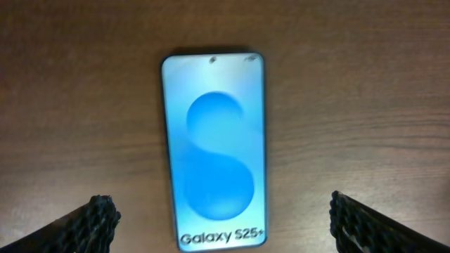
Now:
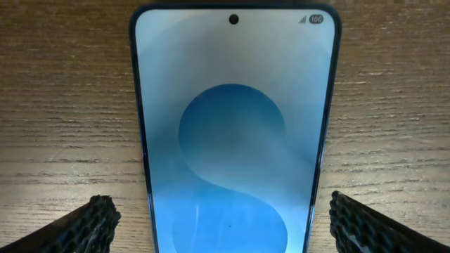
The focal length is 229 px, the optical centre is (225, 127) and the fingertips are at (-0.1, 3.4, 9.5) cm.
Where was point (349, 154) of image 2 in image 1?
[284, 128]
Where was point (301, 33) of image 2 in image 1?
[246, 65]
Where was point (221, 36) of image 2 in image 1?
[206, 69]
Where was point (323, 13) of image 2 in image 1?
[256, 54]
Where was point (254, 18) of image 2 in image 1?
[222, 59]
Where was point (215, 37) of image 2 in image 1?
[203, 69]
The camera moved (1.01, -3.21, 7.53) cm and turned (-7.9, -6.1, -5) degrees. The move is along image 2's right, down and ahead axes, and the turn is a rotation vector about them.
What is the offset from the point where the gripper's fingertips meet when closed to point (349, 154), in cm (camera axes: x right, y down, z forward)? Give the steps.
Same point in image 1: (284, 128)
Lens distortion: small
With the camera's turn undone = (284, 128) rotated by (7.9, 6.1, 5) degrees = (312, 102)
Disparity in y = 102 - 154 = -52 px
Pixels from centre = 102 - 127 = -25 px
Depth = (focal length * move down - pixels from centre * move ahead) / disparity = (229 * (-3.21) - (-25) * 7.53) / (-52) = (-735.09 - (-188.25)) / (-52) = -546.84 / (-52) = 10.5 cm
Right of the camera = (x - centre x) * depth / focal length = (349 - 225) * 10.5 / 229 = 5.7 cm
Down from the camera = (y - centre y) * depth / focal length = (154 - 127) * 10.5 / 229 = 1.2 cm
Offset = (right, down, depth) - fingertips = (5.7, 1.2, 10.5) - (-0.1, 3.4, 9.5) = (5.8, -2.2, 1.0) cm
Is that point where the fingertips would close? no
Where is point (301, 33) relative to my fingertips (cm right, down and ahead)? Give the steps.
Same point in image 1: (246, 65)
Lens distortion: small, but the shift is too small to rely on once the turn is undone
Estimated depth ≈ 8.0 cm
Right of the camera = (x - centre x) * depth / focal length = (301 - 225) * 8.0 / 229 = 2.7 cm
Down from the camera = (y - centre y) * depth / focal length = (33 - 127) * 8.0 / 229 = -3.3 cm
Offset = (right, down, depth) - fingertips = (2.7, -3.3, 8.0) - (-0.1, 3.4, 9.5) = (2.8, -6.7, -1.5) cm
Is that point where the fingertips would close? no
